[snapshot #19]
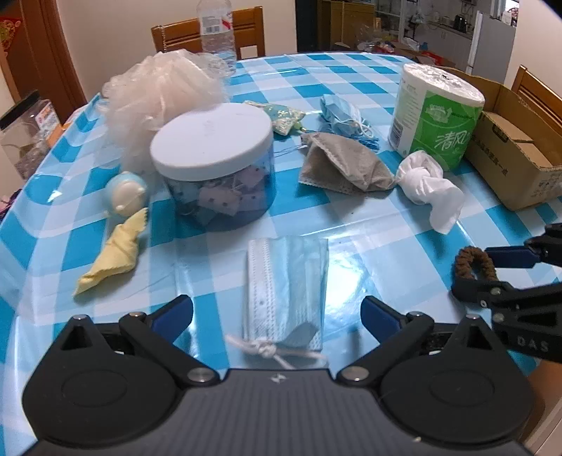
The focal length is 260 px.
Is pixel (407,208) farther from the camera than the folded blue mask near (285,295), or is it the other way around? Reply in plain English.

The farther one is pixel (407,208).

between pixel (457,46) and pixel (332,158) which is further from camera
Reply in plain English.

The more distant is pixel (457,46).

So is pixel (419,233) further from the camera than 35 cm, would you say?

nope

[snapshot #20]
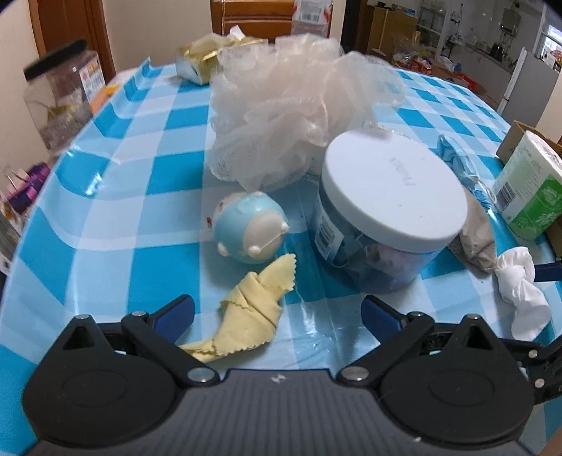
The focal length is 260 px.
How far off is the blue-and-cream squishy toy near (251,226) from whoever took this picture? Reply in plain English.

Depth: 14.9 cm.

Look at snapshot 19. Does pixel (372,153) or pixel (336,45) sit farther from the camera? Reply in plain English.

My answer is pixel (336,45).

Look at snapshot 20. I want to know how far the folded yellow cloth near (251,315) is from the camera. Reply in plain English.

The folded yellow cloth near (251,315) sits about 13.8 cm away.

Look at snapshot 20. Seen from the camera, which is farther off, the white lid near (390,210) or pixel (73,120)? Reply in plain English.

Pixel (73,120) is the farther one.

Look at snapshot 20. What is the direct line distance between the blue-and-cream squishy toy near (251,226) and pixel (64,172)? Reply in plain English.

They're about 20.4 cm apart.

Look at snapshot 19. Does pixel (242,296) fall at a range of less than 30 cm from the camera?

yep

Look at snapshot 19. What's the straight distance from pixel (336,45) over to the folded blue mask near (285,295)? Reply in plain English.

That's roughly 402.0 cm.

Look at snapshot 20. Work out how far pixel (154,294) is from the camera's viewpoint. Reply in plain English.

The depth is 16.4 cm.

